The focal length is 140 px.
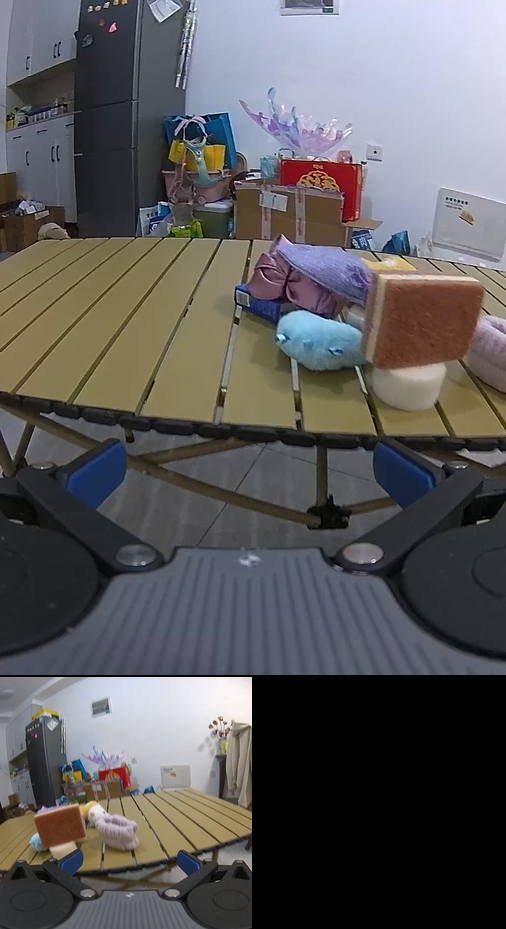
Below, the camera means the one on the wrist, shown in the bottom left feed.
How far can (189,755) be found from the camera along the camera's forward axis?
6.247 feet

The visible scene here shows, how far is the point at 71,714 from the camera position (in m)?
2.198

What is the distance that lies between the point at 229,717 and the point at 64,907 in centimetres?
255.8

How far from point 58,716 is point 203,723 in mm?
2573

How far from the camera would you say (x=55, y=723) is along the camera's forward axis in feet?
6.888

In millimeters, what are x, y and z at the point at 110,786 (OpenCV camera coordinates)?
(-191, -201, 1713)

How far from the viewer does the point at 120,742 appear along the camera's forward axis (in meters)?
2.148

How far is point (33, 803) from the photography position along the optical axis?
8.709ft

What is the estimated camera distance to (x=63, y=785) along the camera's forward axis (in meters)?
2.274

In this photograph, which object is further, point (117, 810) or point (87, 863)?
point (117, 810)

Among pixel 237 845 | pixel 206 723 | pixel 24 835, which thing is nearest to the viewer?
pixel 24 835

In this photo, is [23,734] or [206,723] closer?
[206,723]

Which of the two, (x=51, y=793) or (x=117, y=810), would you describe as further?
(x=51, y=793)

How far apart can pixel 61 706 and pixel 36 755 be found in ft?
3.818

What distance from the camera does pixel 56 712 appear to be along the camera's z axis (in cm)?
216.6

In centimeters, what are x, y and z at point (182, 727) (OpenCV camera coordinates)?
(82.0, -114.2, 180.9)

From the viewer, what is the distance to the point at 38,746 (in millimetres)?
1941

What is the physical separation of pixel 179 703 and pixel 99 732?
136.8cm

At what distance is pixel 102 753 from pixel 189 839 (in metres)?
2.219

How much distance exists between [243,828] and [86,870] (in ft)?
1.240

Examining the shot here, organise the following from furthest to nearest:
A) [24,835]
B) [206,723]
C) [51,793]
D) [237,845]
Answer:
[51,793] → [206,723] → [237,845] → [24,835]

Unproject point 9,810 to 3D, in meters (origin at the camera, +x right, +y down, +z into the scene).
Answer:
(-2.636, 0.101, 2.483)

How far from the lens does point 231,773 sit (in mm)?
923
